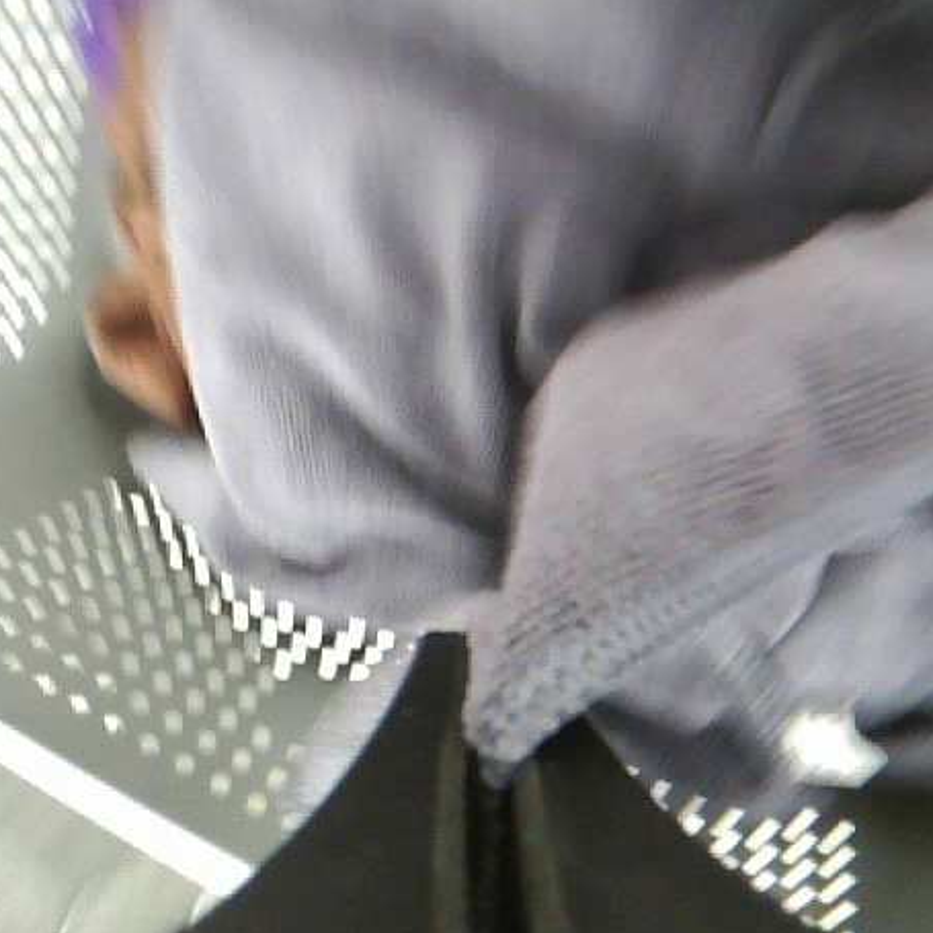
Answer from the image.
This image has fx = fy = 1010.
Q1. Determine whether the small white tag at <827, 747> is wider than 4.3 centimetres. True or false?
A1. False.

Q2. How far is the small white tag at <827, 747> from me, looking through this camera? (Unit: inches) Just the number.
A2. 11.5

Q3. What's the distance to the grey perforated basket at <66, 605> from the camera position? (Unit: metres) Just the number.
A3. 0.290

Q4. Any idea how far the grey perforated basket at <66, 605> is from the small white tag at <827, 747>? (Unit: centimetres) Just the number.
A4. 22.2

